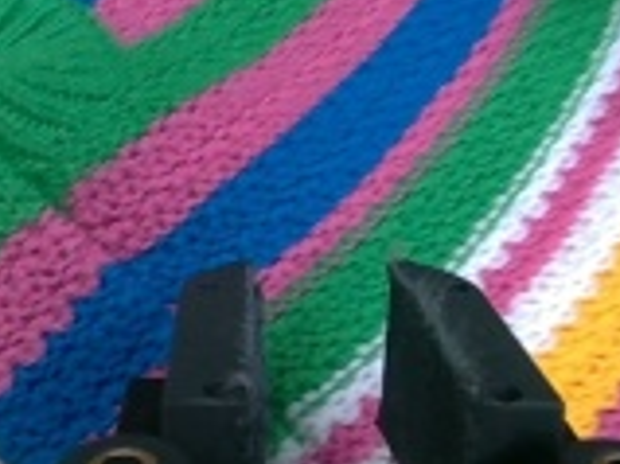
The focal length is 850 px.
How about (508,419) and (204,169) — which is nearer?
(508,419)

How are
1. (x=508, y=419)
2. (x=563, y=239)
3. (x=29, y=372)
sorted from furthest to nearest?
(x=563, y=239) > (x=29, y=372) > (x=508, y=419)

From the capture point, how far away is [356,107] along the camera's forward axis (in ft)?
0.47

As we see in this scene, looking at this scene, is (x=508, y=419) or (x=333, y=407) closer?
(x=508, y=419)

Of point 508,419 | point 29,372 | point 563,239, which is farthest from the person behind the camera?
point 563,239

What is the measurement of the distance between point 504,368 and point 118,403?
6.0cm

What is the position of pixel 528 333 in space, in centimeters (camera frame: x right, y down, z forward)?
(3.4, 1.6, 13.5)

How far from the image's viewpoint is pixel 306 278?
5.11 inches

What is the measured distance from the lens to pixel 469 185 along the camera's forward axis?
144mm

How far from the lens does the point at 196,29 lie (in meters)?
0.15

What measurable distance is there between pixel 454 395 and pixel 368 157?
69 mm

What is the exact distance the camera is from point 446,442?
7.9cm

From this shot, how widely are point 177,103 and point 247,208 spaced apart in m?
0.02

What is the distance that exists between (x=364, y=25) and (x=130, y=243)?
0.197 ft

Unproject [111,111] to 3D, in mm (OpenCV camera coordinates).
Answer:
(-31, -19, 130)

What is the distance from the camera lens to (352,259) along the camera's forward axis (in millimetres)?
133

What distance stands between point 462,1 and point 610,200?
0.04 meters

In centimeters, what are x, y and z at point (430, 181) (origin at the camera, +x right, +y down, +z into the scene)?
(2.0, -0.8, 14.2)

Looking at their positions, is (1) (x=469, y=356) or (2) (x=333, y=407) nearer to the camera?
(1) (x=469, y=356)

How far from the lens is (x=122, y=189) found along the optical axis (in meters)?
0.12

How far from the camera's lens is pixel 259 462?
82 mm

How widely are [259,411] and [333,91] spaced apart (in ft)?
0.24

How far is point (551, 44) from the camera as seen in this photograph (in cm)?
15.9
